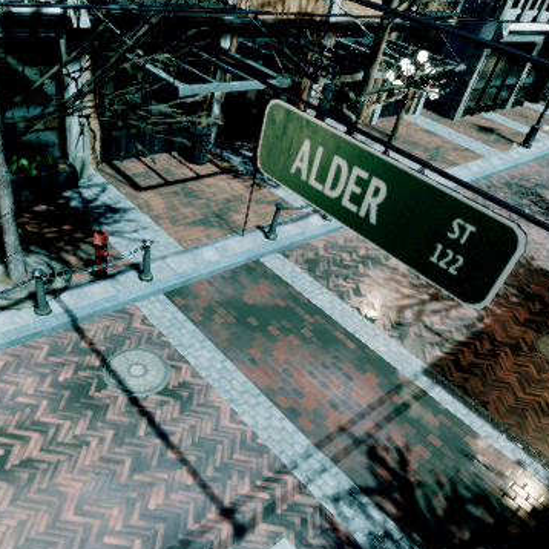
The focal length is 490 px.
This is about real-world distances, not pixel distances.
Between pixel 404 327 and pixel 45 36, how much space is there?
29.8 feet

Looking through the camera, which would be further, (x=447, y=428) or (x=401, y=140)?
(x=401, y=140)

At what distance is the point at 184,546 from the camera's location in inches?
218

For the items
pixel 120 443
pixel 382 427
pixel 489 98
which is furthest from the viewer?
pixel 489 98

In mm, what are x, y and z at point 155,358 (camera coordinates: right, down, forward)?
(-1978, 1407, 7859)

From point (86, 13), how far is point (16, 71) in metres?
1.83

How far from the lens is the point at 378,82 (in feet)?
62.1

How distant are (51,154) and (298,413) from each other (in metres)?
8.30

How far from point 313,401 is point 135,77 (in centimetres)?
906

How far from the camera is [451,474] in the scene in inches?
287

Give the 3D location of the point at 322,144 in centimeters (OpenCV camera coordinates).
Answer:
(27, -74, 299)

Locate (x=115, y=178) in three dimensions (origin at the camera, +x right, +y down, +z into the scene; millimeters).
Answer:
(-3984, -2317, 12224)

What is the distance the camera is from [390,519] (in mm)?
6453

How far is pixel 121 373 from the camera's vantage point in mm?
7440

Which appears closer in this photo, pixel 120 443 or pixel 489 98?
pixel 120 443

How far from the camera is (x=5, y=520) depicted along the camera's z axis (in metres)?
5.28

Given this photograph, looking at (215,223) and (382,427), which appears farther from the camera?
(215,223)

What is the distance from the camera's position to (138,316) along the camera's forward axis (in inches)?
338

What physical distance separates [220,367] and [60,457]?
9.36ft

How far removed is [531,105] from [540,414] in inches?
929

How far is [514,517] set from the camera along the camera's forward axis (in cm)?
693

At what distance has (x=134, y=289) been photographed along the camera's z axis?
29.3ft

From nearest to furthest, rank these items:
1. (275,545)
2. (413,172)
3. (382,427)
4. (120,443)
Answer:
(413,172), (275,545), (120,443), (382,427)
